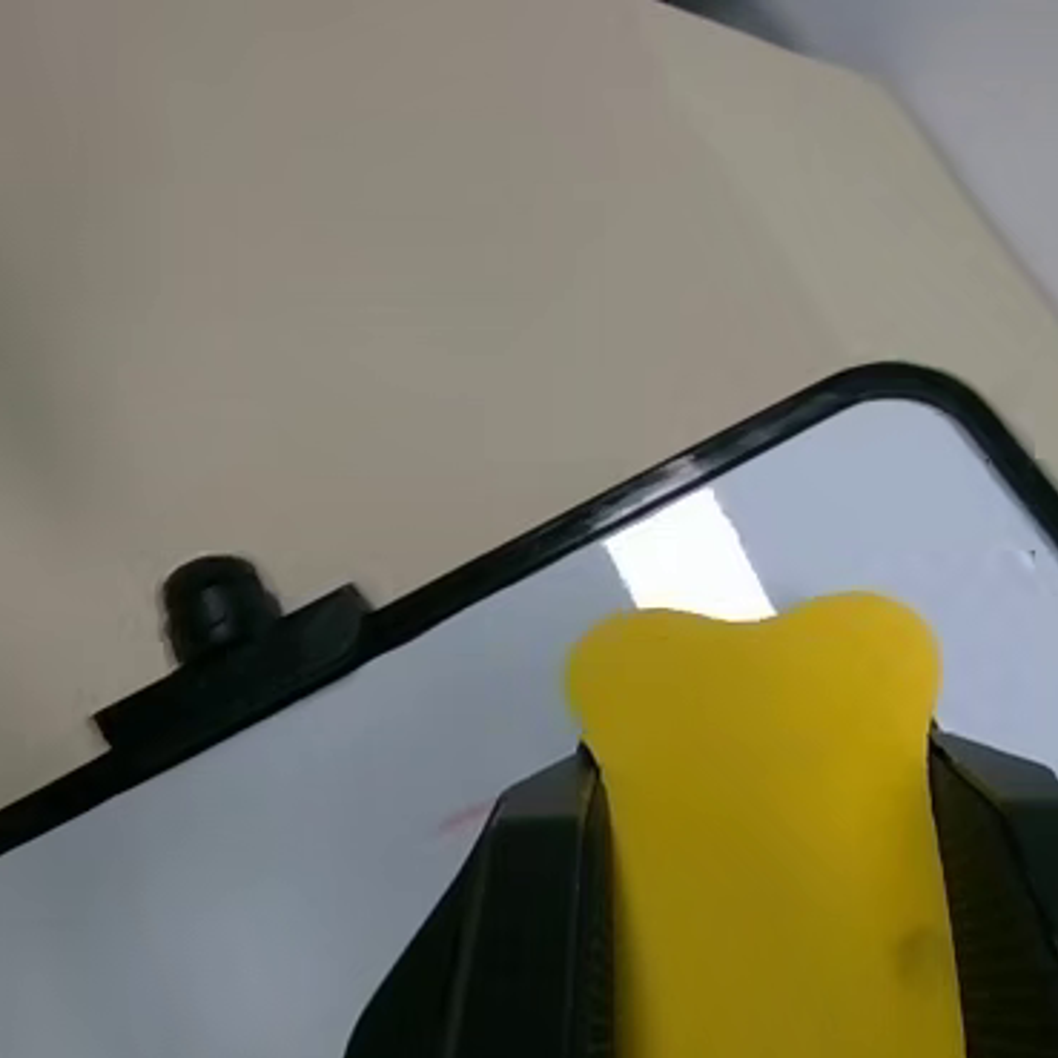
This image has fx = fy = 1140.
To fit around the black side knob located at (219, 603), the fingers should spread 12 mm.
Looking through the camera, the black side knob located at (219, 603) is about 125 mm away.
